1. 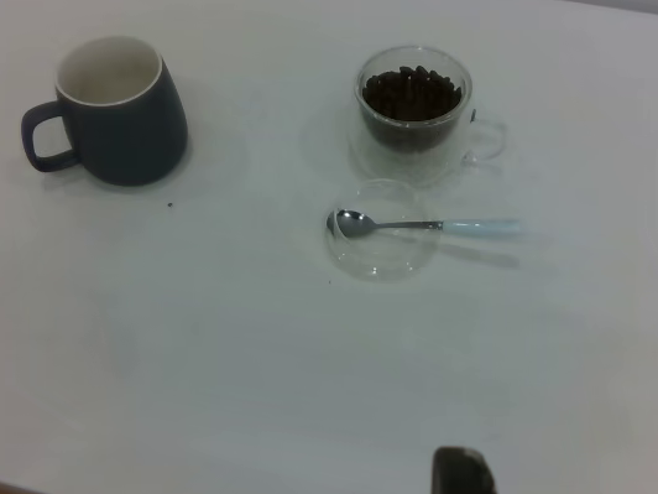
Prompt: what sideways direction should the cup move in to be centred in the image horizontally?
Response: right

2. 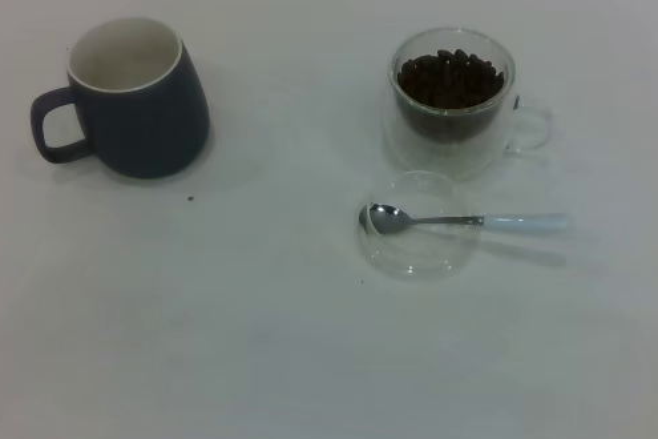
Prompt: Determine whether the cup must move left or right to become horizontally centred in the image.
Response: right

